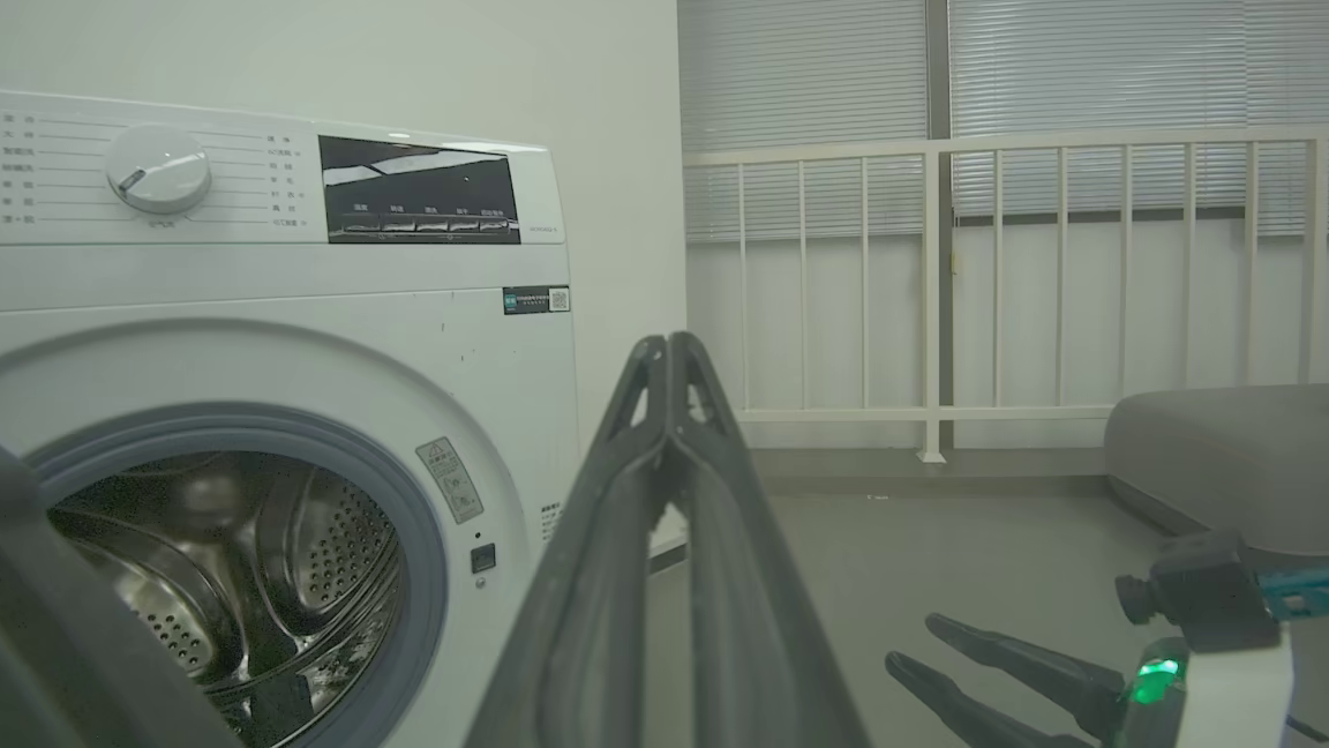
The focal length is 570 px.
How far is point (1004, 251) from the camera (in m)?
1.55
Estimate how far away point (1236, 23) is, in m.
1.38
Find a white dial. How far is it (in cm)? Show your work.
Position in the image: (157, 166)
Opposite edges: (158, 126), (158, 212)
Span in the image = 212 - 126 = 86 px
True span ≈ 5.6 cm
Distance = focal length · true span / span in the image = 570 · 5.6 / 86 = 37.1 cm
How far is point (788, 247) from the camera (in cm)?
165.3
